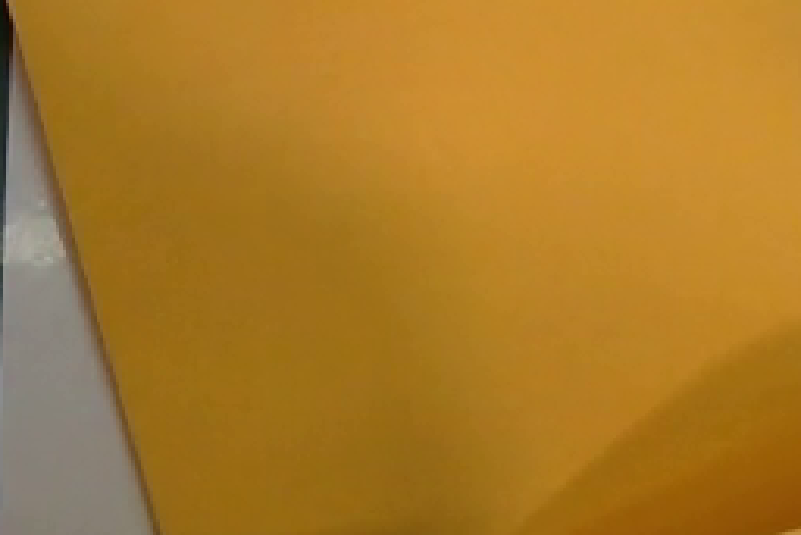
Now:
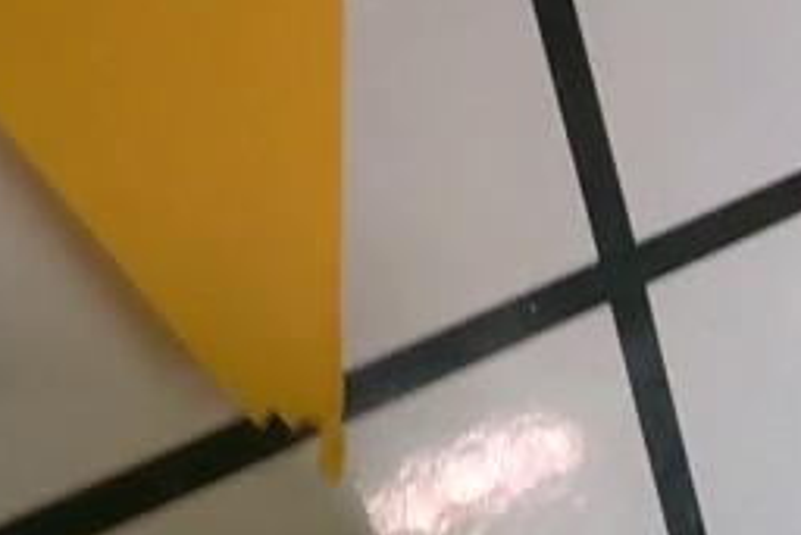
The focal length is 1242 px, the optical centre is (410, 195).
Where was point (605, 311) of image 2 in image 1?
out of view
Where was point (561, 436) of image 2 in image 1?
out of view
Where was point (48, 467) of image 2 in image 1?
out of view
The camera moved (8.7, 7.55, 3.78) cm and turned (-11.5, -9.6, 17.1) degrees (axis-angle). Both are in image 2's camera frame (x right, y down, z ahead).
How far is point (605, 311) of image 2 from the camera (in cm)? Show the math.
Same point in image 1: out of view, so can't triangulate
Estimated depth: about 10.7 cm
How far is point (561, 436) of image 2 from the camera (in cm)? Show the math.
Same point in image 1: out of view, so can't triangulate
Estimated depth: about 10.5 cm
